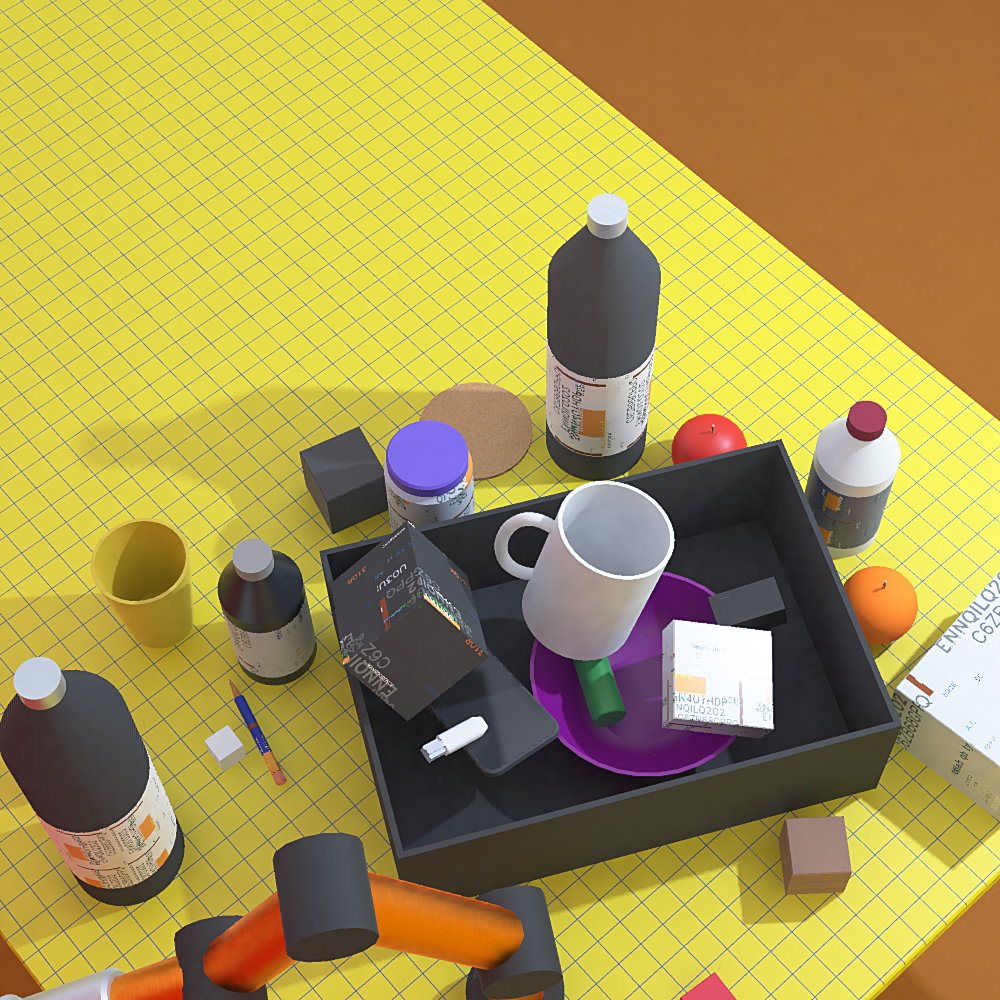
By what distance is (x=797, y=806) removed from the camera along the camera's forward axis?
4.767 feet

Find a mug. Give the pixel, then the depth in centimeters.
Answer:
(582, 593), 137.9 centimeters

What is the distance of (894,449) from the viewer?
58.36 inches

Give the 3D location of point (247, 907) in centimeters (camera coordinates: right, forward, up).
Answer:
(-19.3, 142.5, -31.2)

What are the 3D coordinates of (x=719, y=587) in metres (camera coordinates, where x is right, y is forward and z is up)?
(0.184, 1.558, -0.073)

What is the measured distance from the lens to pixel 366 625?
135.1 cm

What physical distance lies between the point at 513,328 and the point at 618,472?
0.605 ft

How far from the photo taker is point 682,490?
59.55 inches

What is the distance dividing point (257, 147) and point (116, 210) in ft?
0.497

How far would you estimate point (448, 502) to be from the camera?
1493mm

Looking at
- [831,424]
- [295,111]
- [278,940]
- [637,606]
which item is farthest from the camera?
[295,111]

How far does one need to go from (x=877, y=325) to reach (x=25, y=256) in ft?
2.613

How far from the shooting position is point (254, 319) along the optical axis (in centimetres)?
171.3

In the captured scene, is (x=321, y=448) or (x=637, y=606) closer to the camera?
(x=637, y=606)

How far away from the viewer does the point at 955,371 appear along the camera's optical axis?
2.441 m

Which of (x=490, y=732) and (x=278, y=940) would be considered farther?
(x=490, y=732)

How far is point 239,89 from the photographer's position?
1.861 metres

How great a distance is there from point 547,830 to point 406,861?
0.105 metres
